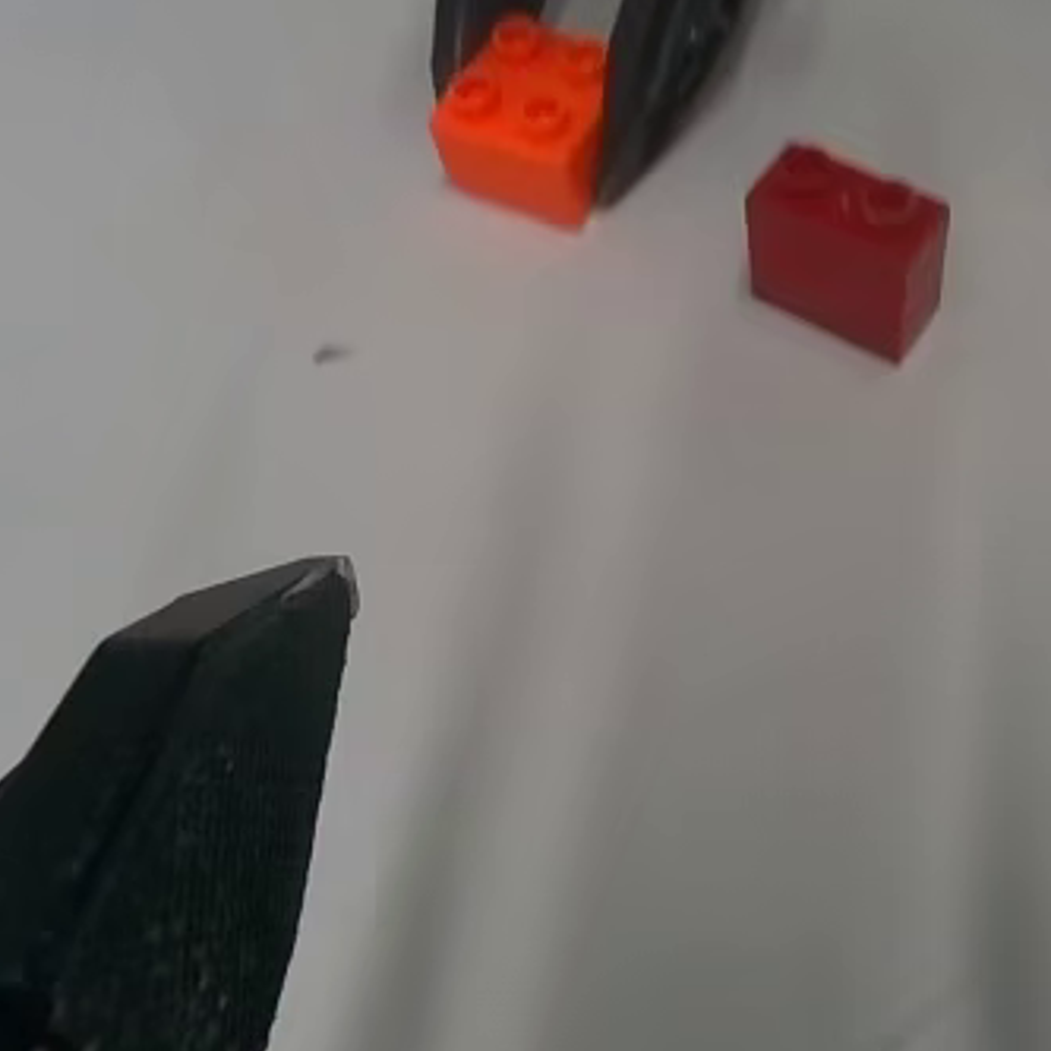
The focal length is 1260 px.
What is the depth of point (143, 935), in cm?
6.5
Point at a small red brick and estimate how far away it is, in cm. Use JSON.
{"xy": [844, 238], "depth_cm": 20.6}
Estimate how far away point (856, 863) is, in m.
0.183
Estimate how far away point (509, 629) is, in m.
0.206
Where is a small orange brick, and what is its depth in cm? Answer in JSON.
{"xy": [522, 115], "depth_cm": 23.6}
